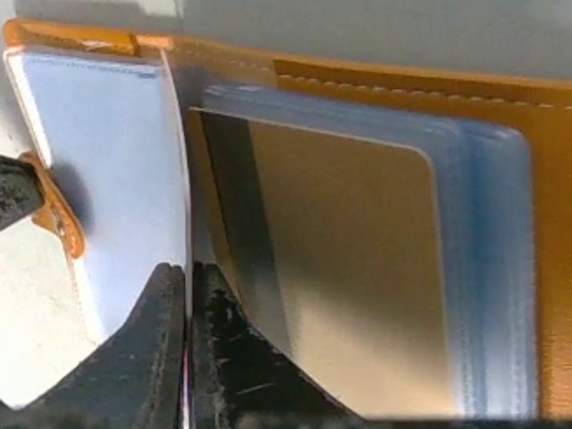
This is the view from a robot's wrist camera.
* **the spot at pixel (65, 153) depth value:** 19.1 cm
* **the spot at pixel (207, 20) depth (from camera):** 14.1 cm
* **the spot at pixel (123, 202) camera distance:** 18.0 cm
